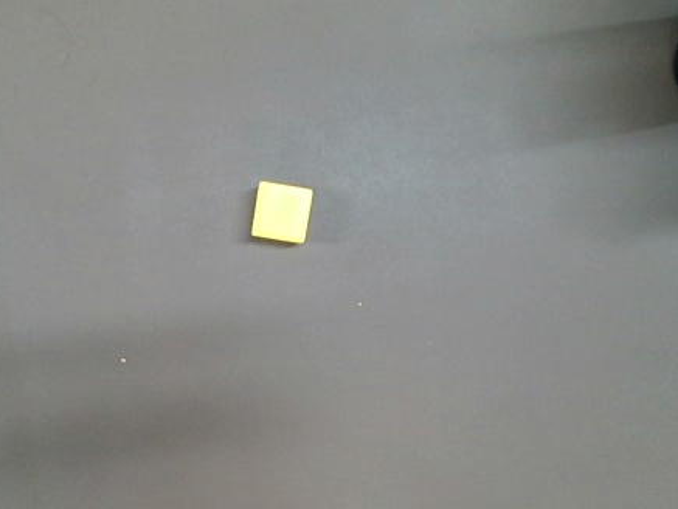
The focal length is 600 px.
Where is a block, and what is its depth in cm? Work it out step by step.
Position in the image: (283, 211)
Edge pixels: (276, 242), (286, 184)
Span in the image = sqrt((286 - 276)**2 + (242 - 184)**2) = 59 px
Actual span ~ 5.2 cm
Distance = focal length * actual span / span in the image = 600 * 5.2 / 59 = 52.9 cm
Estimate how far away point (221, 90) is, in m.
0.571
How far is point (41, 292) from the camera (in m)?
0.601
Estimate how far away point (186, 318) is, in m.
0.604
